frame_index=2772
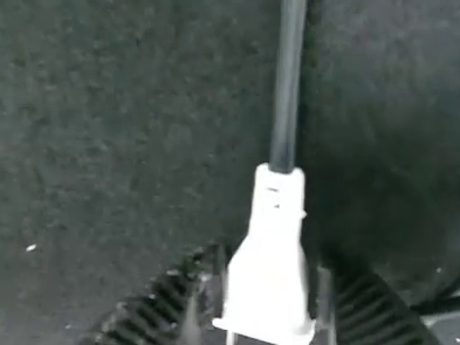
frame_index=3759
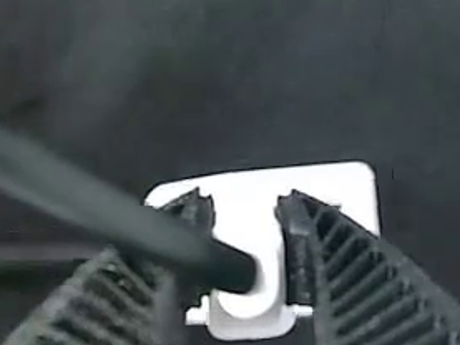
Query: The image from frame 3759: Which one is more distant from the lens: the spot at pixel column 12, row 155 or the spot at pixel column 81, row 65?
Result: spot at pixel column 81, row 65
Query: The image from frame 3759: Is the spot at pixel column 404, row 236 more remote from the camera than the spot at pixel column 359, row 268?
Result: yes
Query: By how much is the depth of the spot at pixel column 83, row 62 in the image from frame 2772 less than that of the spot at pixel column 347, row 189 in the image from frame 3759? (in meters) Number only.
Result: 0.068
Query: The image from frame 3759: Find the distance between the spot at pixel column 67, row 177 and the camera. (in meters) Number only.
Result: 0.102
